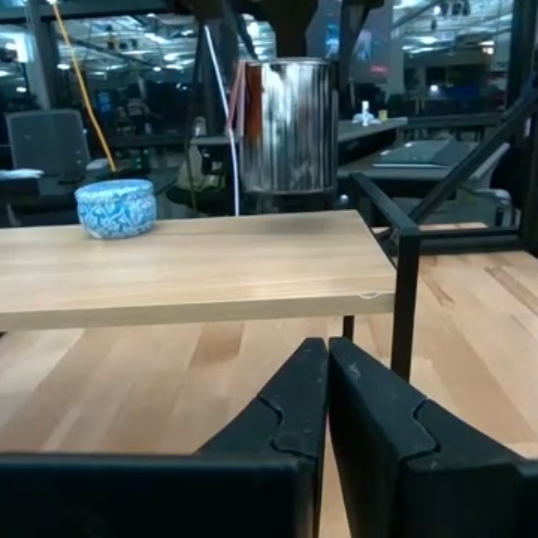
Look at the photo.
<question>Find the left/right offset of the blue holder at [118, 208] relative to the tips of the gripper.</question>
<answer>left by 13.5 cm</answer>
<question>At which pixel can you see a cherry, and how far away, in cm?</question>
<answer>I don't see any cherry in this image.</answer>
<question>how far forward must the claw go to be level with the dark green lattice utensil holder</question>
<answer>The camera can't see the dark green lattice utensil holder from here.</answer>
